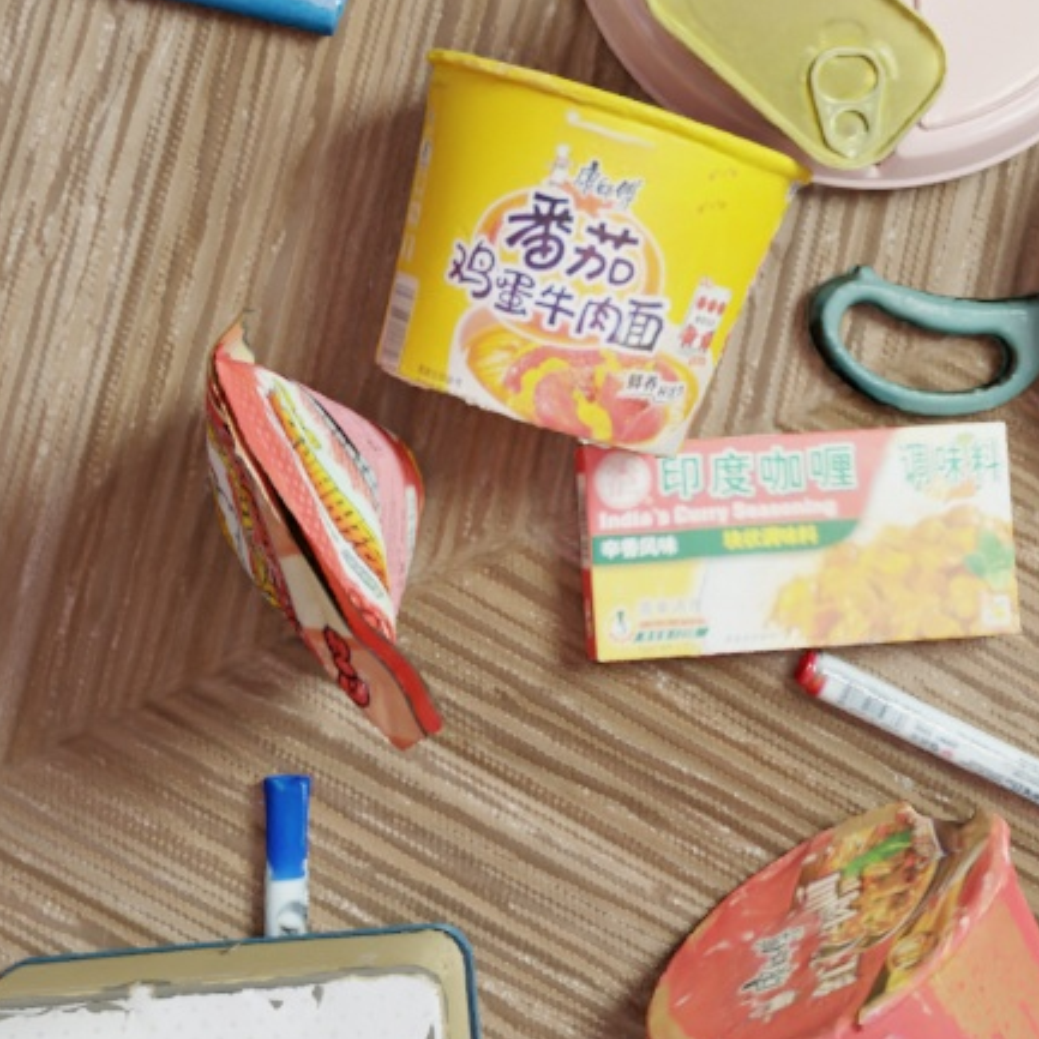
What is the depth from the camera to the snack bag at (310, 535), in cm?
68.9
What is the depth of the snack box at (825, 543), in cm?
79.6
